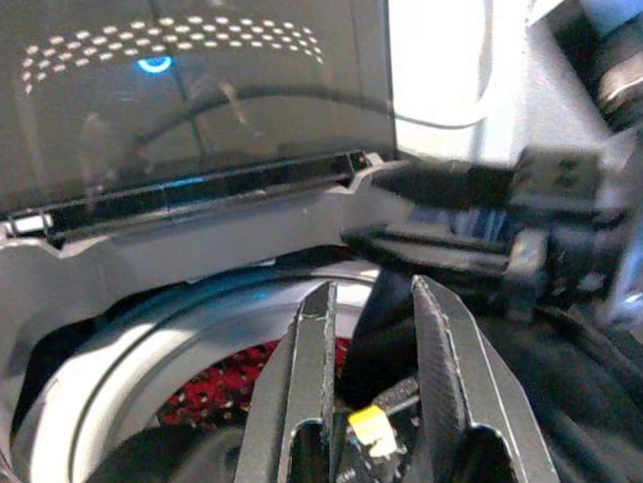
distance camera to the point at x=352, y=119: 18.8 inches
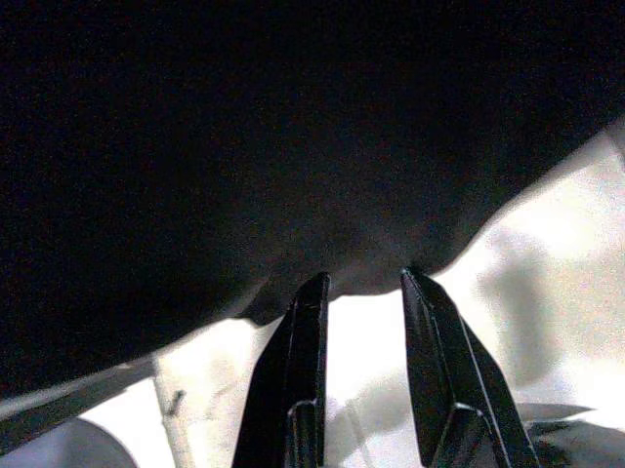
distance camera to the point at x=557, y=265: 24.3 inches
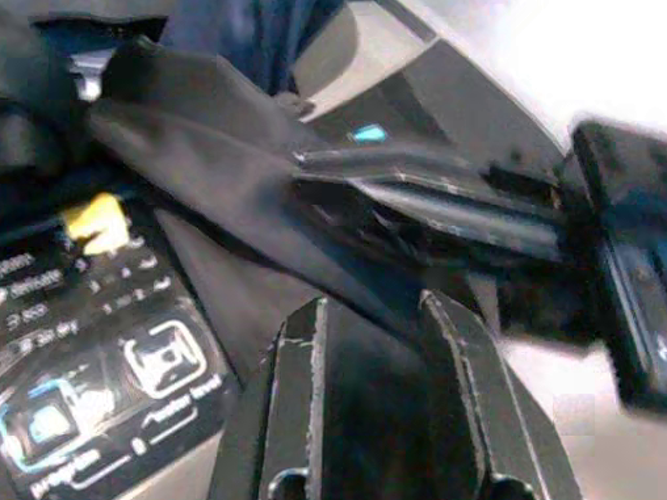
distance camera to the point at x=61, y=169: 5.8 inches
